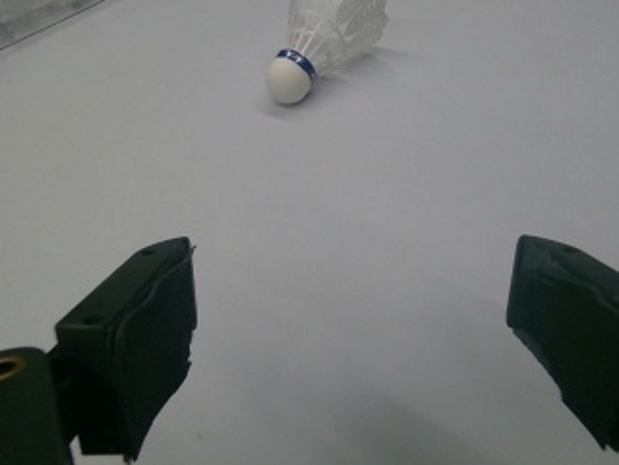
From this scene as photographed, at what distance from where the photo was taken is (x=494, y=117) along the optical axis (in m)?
0.22

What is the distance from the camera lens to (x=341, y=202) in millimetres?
190

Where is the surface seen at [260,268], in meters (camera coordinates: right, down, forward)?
(-0.020, 0.014, 0.170)

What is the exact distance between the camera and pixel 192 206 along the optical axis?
197 mm

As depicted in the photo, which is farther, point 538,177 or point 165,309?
point 538,177

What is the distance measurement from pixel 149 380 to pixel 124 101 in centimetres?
24.0

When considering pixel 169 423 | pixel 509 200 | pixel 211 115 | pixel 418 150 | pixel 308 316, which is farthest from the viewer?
pixel 211 115

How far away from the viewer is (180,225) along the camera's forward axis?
0.19m

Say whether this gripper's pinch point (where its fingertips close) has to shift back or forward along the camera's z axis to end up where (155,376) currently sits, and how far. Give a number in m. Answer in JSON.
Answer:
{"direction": "back", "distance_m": 0.038}

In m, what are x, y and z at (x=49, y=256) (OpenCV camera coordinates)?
(-0.114, 0.011, 0.185)

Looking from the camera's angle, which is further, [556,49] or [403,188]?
[556,49]

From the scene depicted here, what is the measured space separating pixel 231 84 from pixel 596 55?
227mm

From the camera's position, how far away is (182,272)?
0.282 feet

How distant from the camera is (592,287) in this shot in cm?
7.1

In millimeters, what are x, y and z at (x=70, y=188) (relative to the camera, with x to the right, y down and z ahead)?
(-121, -22, 214)

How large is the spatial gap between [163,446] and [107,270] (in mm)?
80

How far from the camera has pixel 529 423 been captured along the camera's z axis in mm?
122

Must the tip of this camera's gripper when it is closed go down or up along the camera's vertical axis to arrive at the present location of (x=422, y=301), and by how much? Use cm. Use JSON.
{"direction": "down", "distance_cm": 1.9}

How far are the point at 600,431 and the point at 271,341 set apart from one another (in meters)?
0.10

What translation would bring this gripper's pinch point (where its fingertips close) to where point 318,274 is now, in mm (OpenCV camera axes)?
(-7, 10, 53)

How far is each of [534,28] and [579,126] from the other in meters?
0.11

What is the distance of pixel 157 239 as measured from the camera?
186 millimetres

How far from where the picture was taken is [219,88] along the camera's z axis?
267 mm

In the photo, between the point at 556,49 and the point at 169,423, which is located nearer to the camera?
the point at 169,423

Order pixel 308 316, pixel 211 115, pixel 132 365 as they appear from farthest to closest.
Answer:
pixel 211 115, pixel 308 316, pixel 132 365

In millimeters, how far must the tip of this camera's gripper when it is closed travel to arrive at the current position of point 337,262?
56

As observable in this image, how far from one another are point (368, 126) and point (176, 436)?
0.17m
